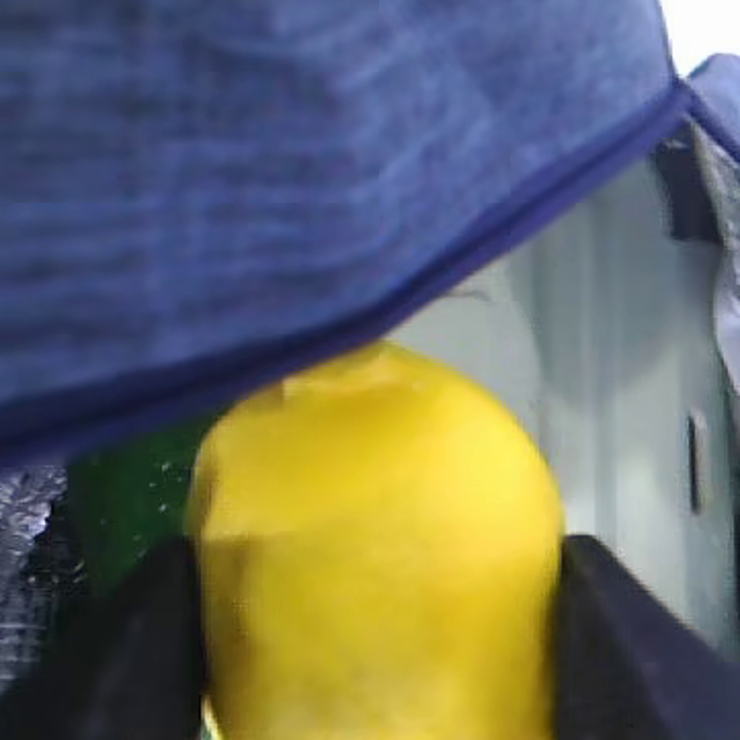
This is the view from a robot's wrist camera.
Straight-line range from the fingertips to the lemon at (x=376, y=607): 2 cm.
